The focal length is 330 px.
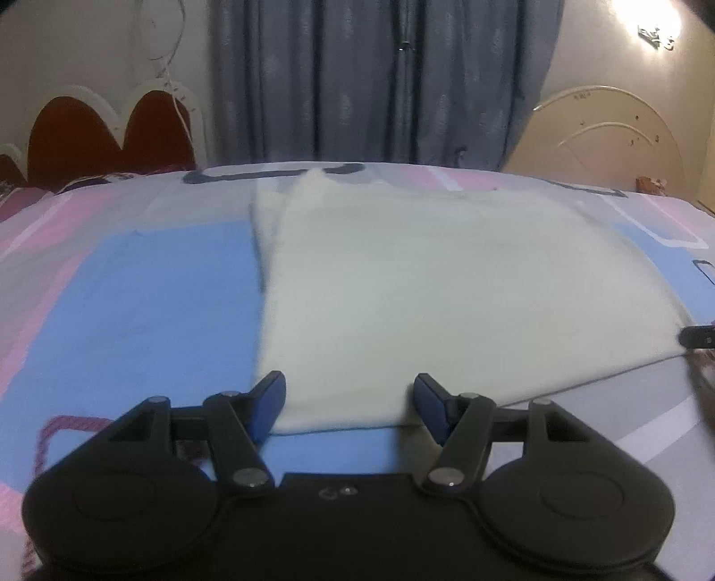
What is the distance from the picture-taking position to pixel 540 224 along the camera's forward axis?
28.8 centimetres

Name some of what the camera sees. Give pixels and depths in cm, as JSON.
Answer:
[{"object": "pale cream garment", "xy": [447, 286], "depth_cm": 20.0}, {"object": "patterned bedsheet", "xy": [134, 304], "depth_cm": 18.0}, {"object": "cream headboard", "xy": [603, 134], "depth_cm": 114.0}]

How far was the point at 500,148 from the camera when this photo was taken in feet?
3.68

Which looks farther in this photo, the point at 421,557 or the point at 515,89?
the point at 515,89

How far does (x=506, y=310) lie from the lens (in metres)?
0.19

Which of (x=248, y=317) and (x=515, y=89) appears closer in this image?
(x=248, y=317)

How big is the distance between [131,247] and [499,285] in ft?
0.94

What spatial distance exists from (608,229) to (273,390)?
0.41 metres

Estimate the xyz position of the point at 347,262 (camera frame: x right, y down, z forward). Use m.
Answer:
(-0.001, -0.027, 0.208)

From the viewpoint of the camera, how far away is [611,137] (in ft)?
3.75

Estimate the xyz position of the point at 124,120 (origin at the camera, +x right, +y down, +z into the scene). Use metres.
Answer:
(-0.908, -0.741, 0.956)

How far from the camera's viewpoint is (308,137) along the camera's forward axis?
110.0 centimetres

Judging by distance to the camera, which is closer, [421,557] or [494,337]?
[421,557]

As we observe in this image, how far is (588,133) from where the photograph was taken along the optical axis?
1145 mm

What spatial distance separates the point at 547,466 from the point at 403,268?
0.16 meters

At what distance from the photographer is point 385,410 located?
0.450 feet

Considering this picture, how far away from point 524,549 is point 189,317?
0.18 meters

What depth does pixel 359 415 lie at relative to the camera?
13.6cm
